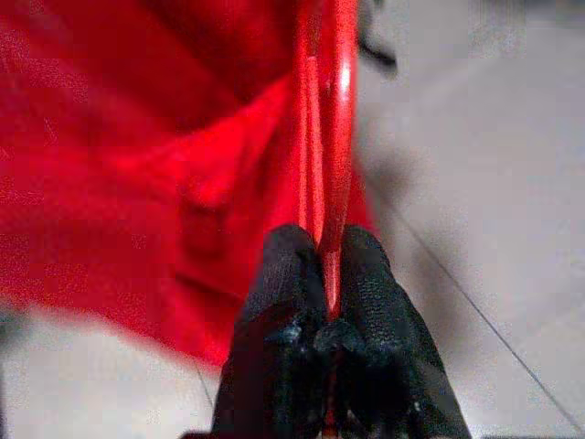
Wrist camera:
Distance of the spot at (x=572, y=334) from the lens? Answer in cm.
59.7
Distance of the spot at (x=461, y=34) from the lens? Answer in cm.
84.4
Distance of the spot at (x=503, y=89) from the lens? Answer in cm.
78.9
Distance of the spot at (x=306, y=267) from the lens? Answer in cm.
6.8
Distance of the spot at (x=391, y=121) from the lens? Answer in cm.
83.6
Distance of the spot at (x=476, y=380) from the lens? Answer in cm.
62.0
